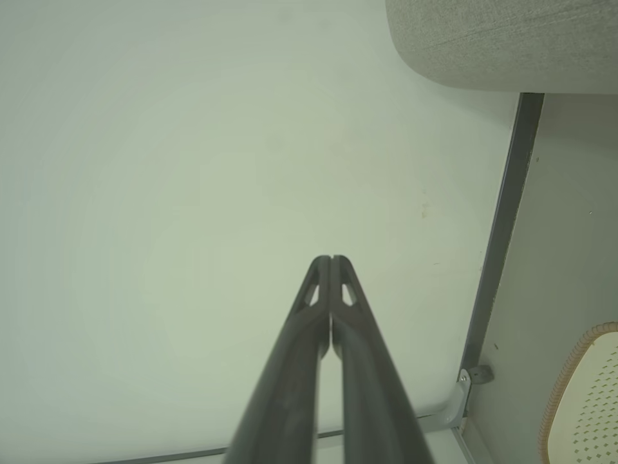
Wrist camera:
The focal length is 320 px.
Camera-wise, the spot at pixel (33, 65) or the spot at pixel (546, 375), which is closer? The spot at pixel (33, 65) is closer.
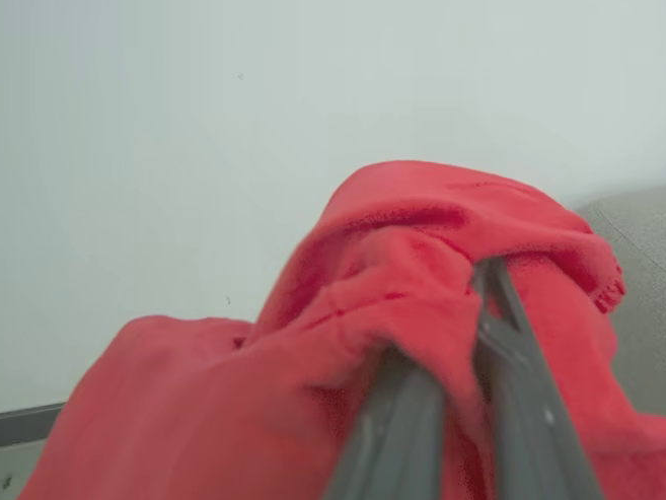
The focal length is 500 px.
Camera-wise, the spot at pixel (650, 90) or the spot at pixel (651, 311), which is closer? The spot at pixel (651, 311) is closer.
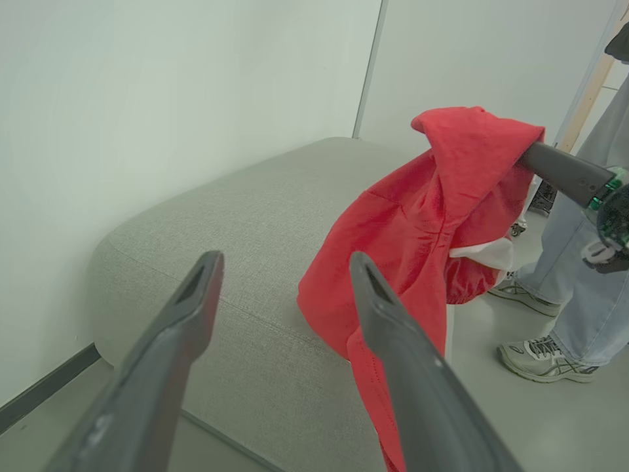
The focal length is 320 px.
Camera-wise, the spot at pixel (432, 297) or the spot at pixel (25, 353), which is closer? The spot at pixel (432, 297) is closer.
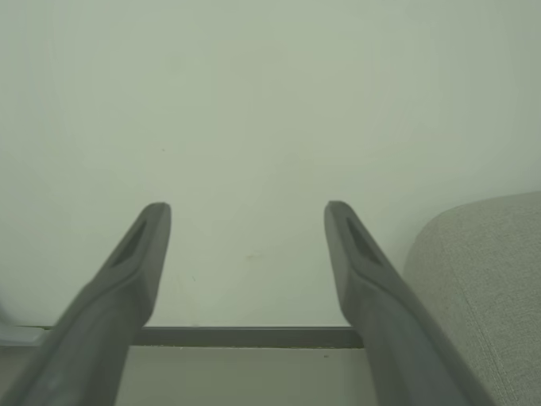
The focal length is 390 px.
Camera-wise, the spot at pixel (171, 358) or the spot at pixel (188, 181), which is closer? The spot at pixel (188, 181) is closer.
